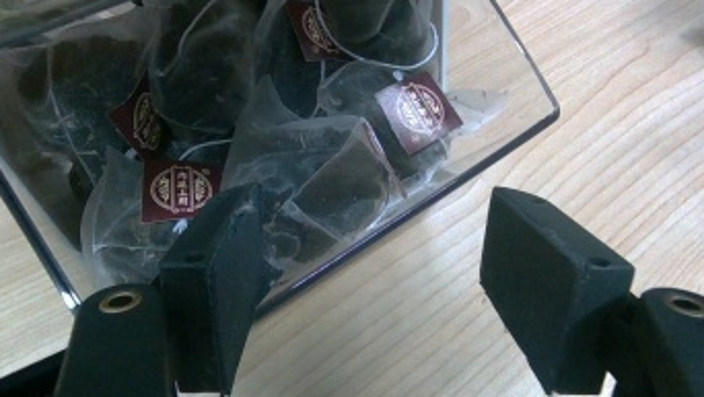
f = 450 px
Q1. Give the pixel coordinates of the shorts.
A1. Can't see any shorts.

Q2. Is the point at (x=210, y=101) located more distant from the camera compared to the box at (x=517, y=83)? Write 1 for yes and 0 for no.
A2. 0

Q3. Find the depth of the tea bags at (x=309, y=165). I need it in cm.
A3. Around 11.5 centimetres.

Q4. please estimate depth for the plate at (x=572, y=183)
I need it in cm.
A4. Not found.

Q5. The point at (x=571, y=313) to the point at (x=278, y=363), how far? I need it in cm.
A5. Around 11.3 centimetres.

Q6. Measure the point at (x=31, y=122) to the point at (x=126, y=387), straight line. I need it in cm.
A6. Around 8.5 centimetres.

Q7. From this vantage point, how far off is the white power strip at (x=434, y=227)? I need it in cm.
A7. Not in frame.

